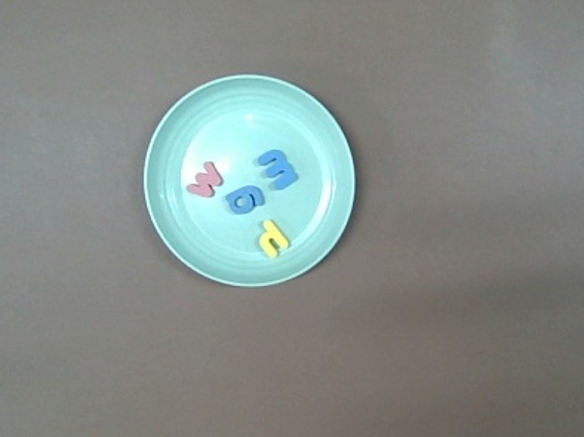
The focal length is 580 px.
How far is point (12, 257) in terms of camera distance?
22.93 inches

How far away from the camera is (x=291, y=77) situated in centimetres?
57.3

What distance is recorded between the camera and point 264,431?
0.592 metres

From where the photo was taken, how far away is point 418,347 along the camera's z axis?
58.8 cm

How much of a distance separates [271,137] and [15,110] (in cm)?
24.7

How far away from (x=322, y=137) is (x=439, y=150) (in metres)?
0.120

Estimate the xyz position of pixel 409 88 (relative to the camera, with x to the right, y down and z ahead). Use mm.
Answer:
(117, -129, 574)

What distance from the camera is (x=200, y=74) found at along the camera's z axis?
57.3 cm

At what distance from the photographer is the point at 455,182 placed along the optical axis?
1.899 ft

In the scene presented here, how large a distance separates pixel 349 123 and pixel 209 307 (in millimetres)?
232

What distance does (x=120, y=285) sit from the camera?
58.4 centimetres

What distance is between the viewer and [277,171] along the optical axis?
0.569 metres

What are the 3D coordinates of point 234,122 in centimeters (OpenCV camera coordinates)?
(-5.5, -9.3, 57.0)

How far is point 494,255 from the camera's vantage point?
22.93 inches

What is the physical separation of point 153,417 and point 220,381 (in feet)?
0.259

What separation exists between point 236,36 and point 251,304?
0.864 ft

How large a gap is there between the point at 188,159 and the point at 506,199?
32.1 centimetres

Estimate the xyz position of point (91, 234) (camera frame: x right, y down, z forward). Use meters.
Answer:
(-0.198, 0.017, 0.581)
